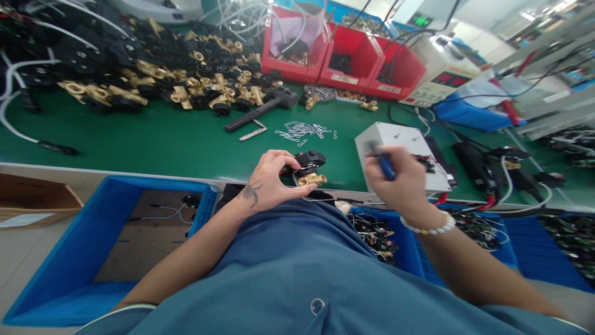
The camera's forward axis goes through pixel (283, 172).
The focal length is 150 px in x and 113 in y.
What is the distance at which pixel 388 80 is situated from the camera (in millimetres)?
499

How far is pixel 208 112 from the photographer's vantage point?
0.326 meters

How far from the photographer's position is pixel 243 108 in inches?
13.59

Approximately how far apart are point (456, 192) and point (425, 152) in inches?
11.65

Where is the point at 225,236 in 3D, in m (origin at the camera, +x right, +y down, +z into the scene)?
(-0.080, 0.117, 0.202)

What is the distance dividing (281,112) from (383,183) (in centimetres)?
32.5

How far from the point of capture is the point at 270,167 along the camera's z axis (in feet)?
0.675

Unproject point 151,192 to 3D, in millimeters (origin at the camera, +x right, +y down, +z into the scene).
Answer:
(-748, 144, 831)

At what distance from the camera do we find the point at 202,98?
315mm

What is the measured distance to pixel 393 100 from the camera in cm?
52.0

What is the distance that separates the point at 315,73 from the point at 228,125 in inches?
12.84

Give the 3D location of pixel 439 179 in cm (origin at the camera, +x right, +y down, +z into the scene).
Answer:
(29.7, 1.7, 27.9)

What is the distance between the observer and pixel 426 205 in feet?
0.608

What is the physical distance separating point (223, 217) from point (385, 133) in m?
0.372

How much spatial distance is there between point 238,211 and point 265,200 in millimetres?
41

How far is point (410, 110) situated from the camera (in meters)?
0.517

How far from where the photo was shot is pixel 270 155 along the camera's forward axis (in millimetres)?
227
